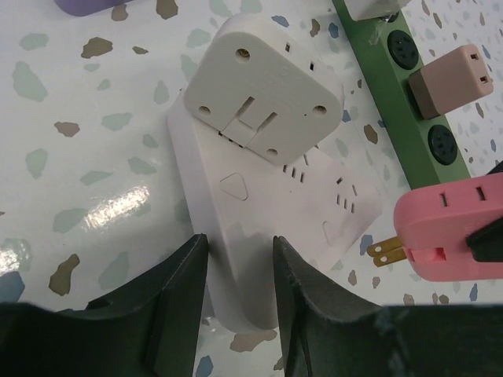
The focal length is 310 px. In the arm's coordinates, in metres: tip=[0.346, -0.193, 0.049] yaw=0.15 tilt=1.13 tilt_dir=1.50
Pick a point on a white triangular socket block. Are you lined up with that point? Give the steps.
White triangular socket block: at (245, 200)
Going straight down, the gripper lands at: (239, 241)
Offset right in the image ≈ 0.003 m
Offset up in the image ≈ 0.020 m
Image right, in the arm's axes = (cos(yaw), sin(yaw)) = (cos(0.15), sin(0.15)) = (0.989, 0.149)
Image up, in the arm's axes = (-sin(yaw), cos(yaw)) = (-0.149, 0.989)
Move = offset right * image right + offset up * image up = 0.003 * (0.989, 0.149) + 0.020 * (-0.149, 0.989) = (0.000, 0.020) m
Goal = tip + move = (0.346, -0.193) + (0.000, 0.020) = (0.346, -0.173) m
Distance to move = sqrt(0.000^2 + 0.020^2) = 0.02000 m
Lined up (within 0.02 m)? 0.02000 >= 0.02, so no
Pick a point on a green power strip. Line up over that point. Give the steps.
Green power strip: at (387, 78)
Going straight down, the gripper lands at: (239, 241)
Offset right in the image ≈ 0.144 m
Offset up in the image ≈ 0.145 m
Image right, in the arm's axes = (cos(yaw), sin(yaw)) = (cos(0.15), sin(0.15)) = (0.989, 0.149)
Image up, in the arm's axes = (-sin(yaw), cos(yaw)) = (-0.149, 0.989)
Move = offset right * image right + offset up * image up = 0.144 * (0.989, 0.149) + 0.145 * (-0.149, 0.989) = (0.121, 0.165) m
Goal = tip + move = (0.346, -0.193) + (0.121, 0.165) = (0.467, -0.028) m
Distance to move = sqrt(0.121^2 + 0.165^2) = 0.205 m
Lined up before moving (within 0.02 m)? 0.205 >= 0.02, so no
